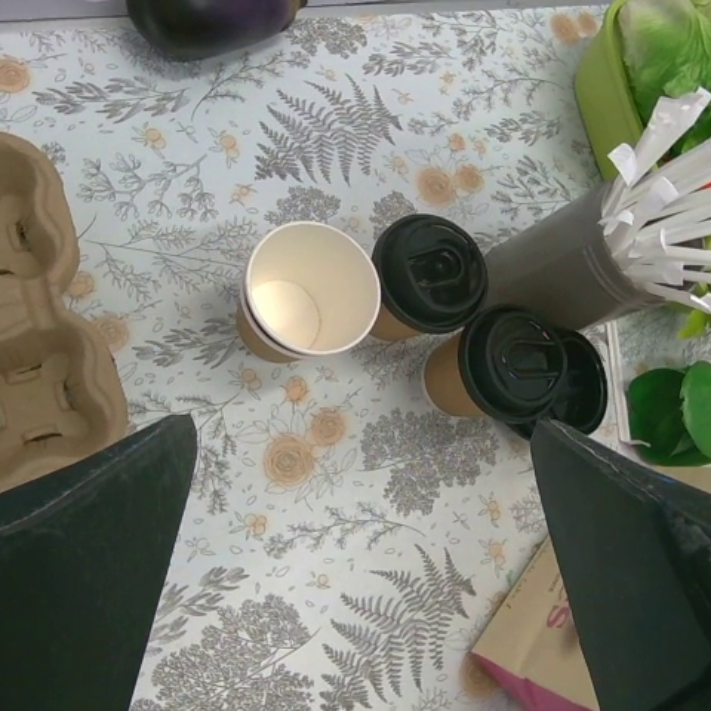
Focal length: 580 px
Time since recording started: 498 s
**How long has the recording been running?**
The recording has been running for 498 seconds.

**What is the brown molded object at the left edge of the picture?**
A cardboard drink carrier

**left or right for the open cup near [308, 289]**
left

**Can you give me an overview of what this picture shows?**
A table with a floral covering is seen from above, with paper cups, black lids and a dark container of white-wrapped straws on it. A brown molded cardboard carrier is on the left, and a paper bag is at the lower right. Two dark gripper fingers reach in from the bottom corners, and leafy greens are visible on the right.

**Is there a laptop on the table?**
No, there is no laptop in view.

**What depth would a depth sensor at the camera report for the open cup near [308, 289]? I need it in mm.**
451

